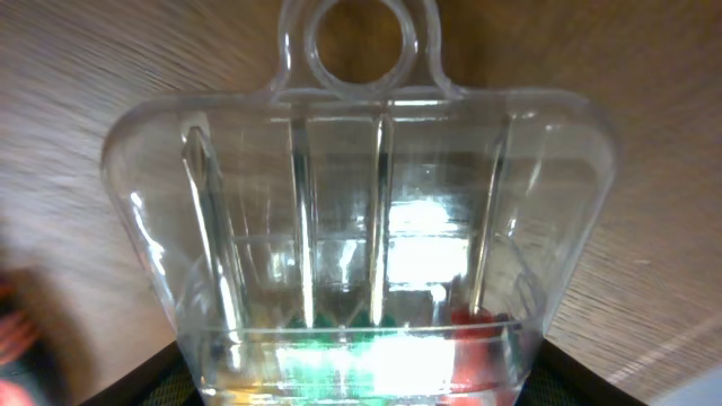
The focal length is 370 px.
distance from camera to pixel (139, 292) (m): 0.12
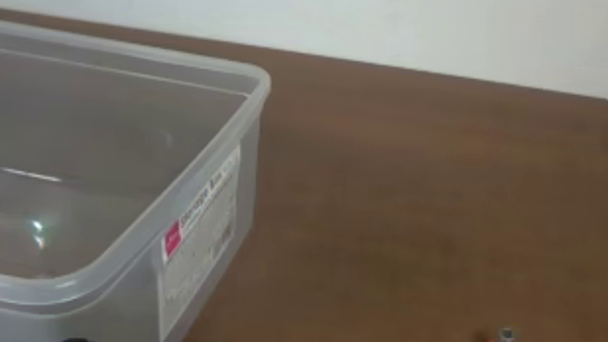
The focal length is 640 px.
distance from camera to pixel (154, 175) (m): 0.41
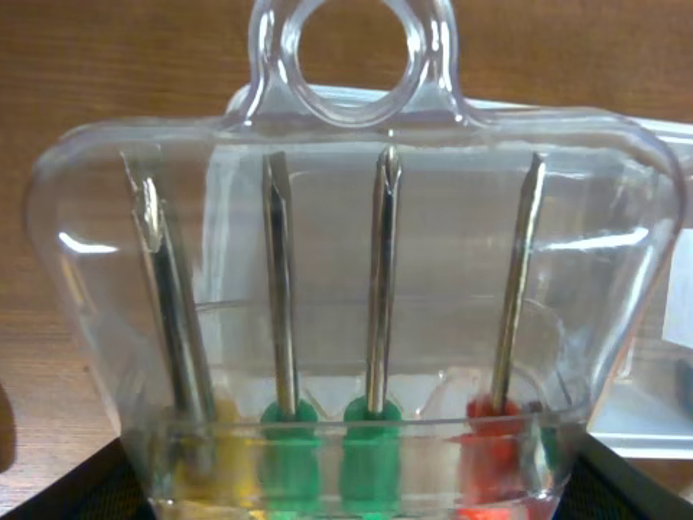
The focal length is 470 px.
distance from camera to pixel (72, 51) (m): 0.33
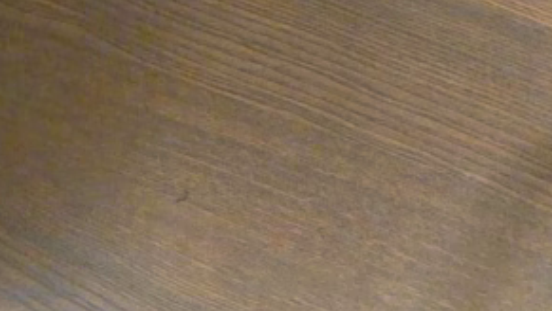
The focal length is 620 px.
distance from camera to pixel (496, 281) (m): 0.36
